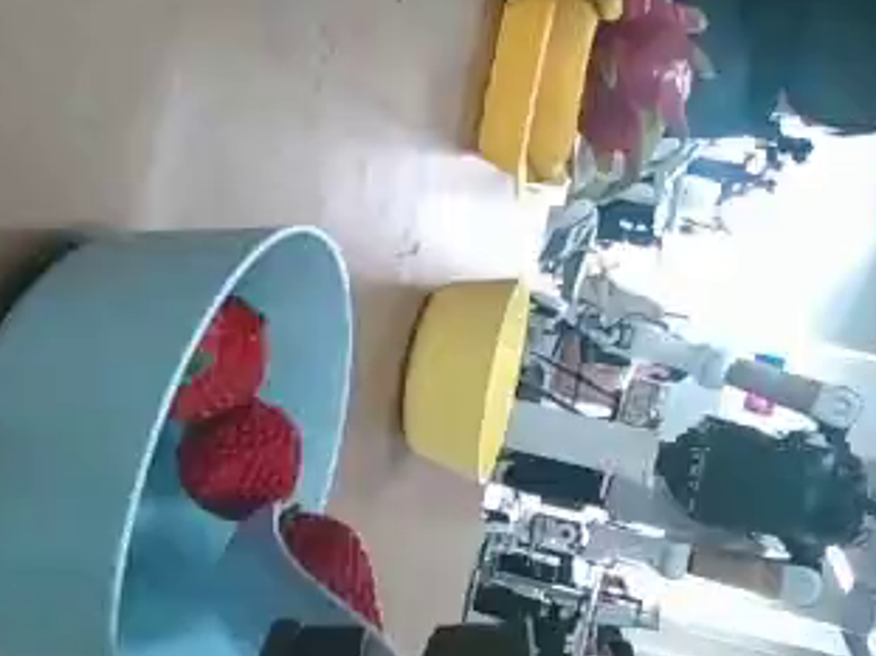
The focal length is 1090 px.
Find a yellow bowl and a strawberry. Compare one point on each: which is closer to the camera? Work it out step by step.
Yellow bowl: at (457, 389), depth ~ 56.2 cm
Strawberry: at (240, 457), depth ~ 25.2 cm
Comparison: 25.2 < 56.2
Answer: strawberry
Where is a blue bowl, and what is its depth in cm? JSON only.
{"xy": [88, 578], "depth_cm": 18.2}
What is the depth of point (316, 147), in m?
0.37
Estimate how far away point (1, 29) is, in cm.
19.6
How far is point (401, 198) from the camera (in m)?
0.49
